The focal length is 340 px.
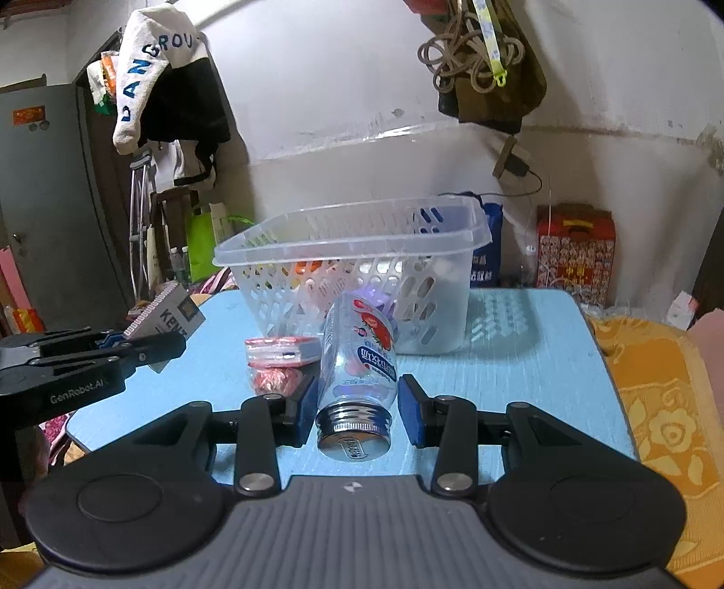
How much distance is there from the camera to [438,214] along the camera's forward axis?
0.42 meters

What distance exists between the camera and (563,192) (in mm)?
866

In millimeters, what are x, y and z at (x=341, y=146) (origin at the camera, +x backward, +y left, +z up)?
(-1069, 60, 533)

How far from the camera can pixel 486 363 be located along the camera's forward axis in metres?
0.31

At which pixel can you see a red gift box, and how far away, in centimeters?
[574,249], 88.1 centimeters

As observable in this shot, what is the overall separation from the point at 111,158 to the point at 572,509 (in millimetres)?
2565

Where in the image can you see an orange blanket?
(656, 407)

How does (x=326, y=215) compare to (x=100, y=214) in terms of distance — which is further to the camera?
(x=100, y=214)

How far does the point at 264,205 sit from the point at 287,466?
121.5 centimetres

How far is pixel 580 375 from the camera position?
26.4 cm

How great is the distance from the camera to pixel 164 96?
33.85 inches

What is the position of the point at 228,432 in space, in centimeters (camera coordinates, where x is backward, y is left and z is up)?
(-8.5, 3.7, -3.6)

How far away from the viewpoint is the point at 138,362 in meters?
0.17

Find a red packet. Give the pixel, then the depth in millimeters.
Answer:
[278, 351], 288 millimeters

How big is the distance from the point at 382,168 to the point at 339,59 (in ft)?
1.39

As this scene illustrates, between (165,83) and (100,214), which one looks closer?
(165,83)

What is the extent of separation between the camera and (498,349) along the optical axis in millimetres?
326

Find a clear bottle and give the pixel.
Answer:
(358, 357)

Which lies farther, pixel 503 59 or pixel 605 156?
pixel 605 156

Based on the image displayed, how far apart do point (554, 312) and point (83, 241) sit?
8.750ft

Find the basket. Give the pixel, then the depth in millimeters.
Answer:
(352, 245), 280 millimeters

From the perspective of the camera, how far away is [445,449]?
0.228 feet

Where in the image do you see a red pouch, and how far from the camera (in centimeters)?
(276, 380), 27.9 centimeters
